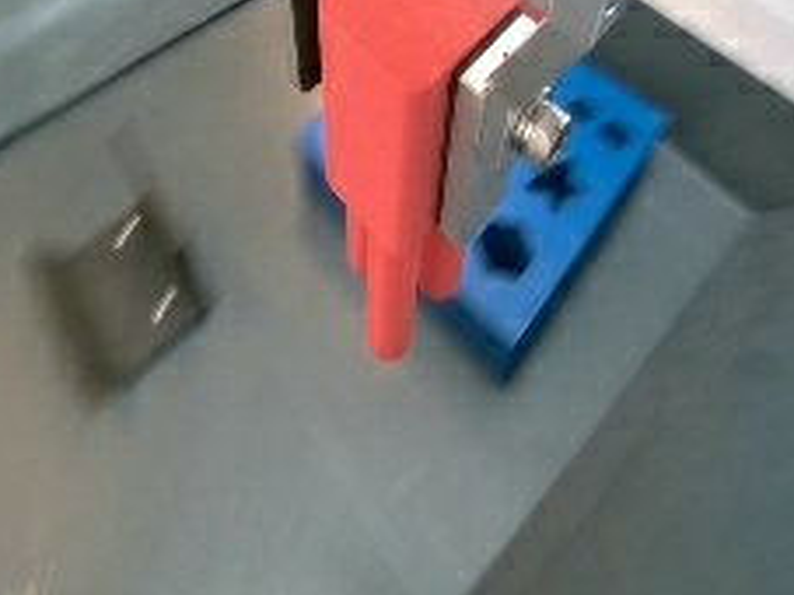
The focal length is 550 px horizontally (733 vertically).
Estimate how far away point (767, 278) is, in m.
0.40
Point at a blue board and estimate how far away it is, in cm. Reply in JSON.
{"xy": [543, 229], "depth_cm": 41.8}
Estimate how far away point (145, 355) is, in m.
0.43
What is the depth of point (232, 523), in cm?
37.6
